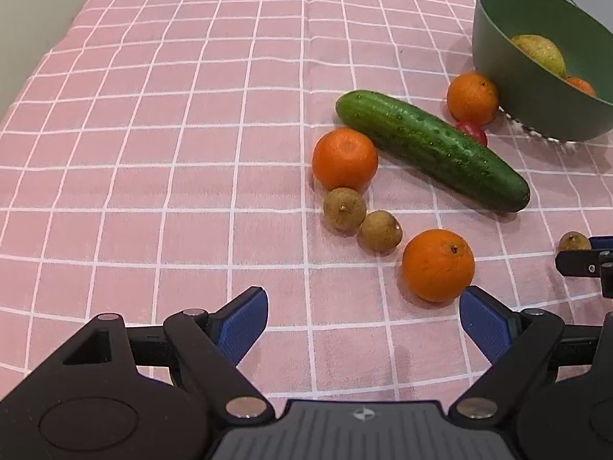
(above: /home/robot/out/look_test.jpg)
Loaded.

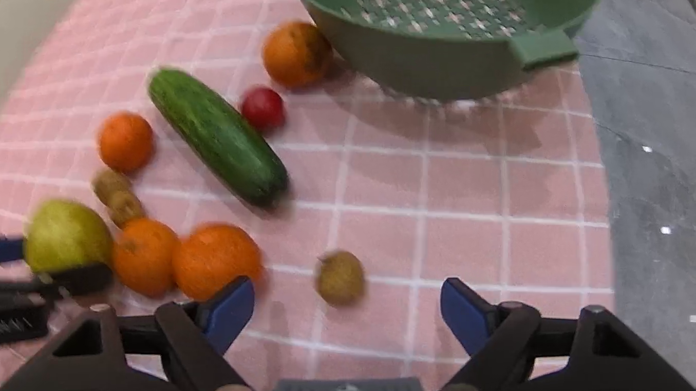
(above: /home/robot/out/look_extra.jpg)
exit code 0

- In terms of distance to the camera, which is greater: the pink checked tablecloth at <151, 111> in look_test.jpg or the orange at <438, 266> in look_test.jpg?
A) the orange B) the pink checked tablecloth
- B
